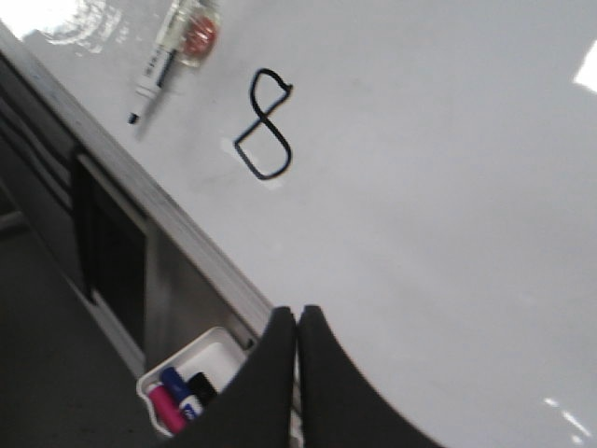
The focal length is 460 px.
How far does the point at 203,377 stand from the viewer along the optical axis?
0.39m

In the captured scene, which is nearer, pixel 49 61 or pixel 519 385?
pixel 519 385

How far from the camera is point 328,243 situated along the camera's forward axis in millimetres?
260

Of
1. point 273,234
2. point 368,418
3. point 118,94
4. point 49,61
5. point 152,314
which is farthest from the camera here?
point 152,314

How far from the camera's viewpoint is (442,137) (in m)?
0.24

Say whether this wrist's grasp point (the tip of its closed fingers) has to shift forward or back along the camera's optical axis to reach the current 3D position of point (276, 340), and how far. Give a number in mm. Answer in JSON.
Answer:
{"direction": "back", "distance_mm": 25}

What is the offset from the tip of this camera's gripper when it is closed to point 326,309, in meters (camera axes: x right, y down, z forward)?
(0.013, 0.021, 0.137)

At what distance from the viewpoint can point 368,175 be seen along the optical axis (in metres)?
0.26

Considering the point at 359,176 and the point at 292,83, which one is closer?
the point at 359,176

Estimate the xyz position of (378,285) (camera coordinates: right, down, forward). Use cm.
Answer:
(4.1, 3.8, 24.5)

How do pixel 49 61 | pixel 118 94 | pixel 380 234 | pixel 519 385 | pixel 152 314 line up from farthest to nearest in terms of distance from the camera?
pixel 152 314 > pixel 49 61 > pixel 118 94 > pixel 380 234 > pixel 519 385

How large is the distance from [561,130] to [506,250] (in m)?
0.06

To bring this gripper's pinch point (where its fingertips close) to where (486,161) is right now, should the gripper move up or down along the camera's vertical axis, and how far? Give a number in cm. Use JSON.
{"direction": "up", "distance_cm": 5.8}

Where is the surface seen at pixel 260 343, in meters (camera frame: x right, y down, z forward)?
(-0.008, 0.026, 0.091)

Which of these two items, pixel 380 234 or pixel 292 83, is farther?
pixel 292 83

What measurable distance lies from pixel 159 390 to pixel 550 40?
0.36 meters

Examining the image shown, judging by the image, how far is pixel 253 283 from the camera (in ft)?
0.90

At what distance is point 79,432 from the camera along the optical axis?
3.153ft

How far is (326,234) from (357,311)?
1.82 inches

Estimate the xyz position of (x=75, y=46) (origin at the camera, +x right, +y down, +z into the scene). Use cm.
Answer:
(-18.7, -13.8, 38.0)

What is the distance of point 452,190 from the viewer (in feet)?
0.78

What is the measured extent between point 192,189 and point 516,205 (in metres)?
0.20

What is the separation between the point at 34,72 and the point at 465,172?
36.0 cm

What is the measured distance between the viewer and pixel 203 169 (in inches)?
11.99

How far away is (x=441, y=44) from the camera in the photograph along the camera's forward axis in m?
0.25

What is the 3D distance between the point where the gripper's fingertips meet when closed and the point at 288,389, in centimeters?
4.2

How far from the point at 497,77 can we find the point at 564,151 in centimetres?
5.1
